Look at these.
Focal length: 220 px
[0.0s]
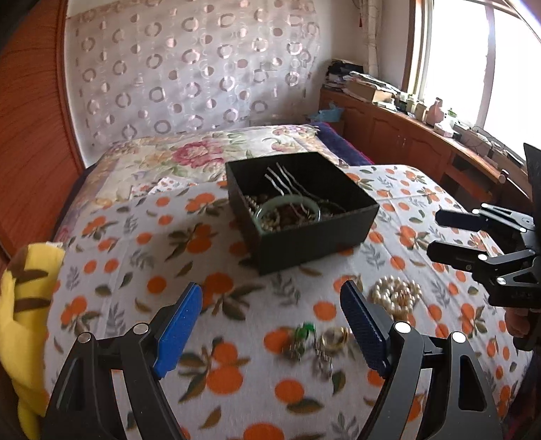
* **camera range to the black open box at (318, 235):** 0.6 ft
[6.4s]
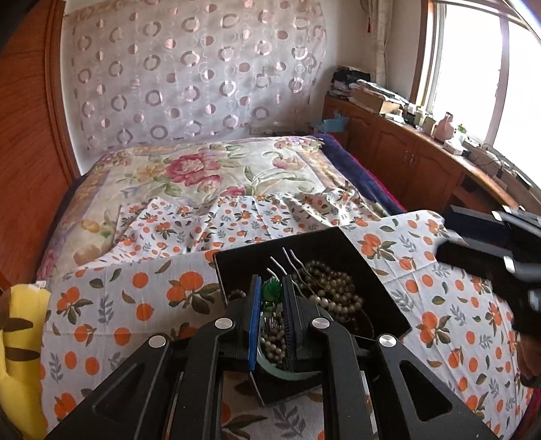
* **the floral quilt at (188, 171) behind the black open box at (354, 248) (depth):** 2.4 ft
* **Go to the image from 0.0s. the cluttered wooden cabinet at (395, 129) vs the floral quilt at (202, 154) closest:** the floral quilt
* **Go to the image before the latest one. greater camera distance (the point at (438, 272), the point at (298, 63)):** the point at (298, 63)
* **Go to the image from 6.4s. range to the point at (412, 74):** 4.1 ft
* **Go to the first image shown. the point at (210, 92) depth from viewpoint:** 5.5 ft
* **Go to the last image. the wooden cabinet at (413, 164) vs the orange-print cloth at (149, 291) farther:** the wooden cabinet
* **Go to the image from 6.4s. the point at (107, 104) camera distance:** 4.1 ft
